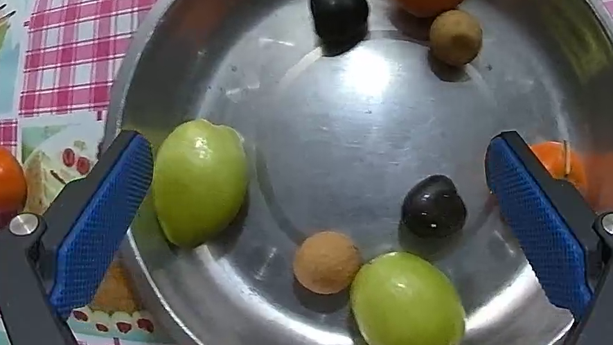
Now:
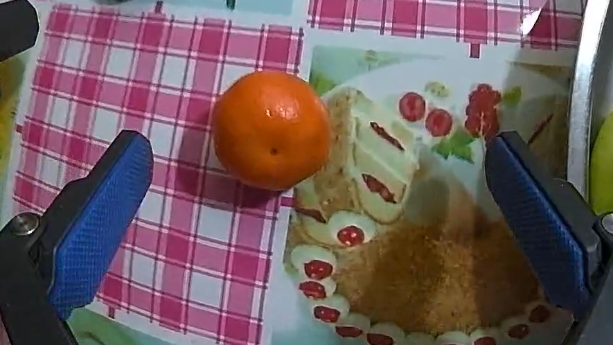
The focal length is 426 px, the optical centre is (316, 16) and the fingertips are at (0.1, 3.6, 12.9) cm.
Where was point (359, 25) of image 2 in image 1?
[41, 111]
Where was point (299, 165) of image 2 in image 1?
out of view
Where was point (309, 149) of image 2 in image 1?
[3, 185]
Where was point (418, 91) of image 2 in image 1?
[70, 147]
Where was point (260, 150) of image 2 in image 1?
out of view
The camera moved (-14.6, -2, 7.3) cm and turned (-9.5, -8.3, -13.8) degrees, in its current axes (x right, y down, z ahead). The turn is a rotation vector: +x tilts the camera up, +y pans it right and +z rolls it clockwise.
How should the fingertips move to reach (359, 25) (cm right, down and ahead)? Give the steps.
Match in image 1: (41, 111)
Lens distortion: too large to triangulate
Depth ≈ 15.3 cm
Right of the camera = (x - centre x) × depth / focal length = (359 - 316) × 15.3 / 426 = 1.5 cm
Down from the camera = (y - centre y) × depth / focal length = (25 - 16) × 15.3 / 426 = 0.3 cm
From the fingertips = (right, down, depth) - fingertips = (1.5, 0.3, 15.3) - (0.1, 3.6, 12.9) = (1.4, -3.3, 2.4) cm
If I closed now, would that point be between the fingertips? no
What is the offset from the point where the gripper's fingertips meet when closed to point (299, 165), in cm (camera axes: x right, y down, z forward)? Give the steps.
Match in image 1: out of view, so can't triangulate
Depth ≈ 11.8 cm
Right of the camera ≈ -0.5 cm
Down from the camera ≈ 4.3 cm
From the fingertips = (right, down, depth) - fingertips = (-0.5, 4.3, 11.8) - (0.1, 3.6, 12.9) = (-0.6, 0.7, -1.1) cm
If I closed now, would that point be between the fingertips? yes
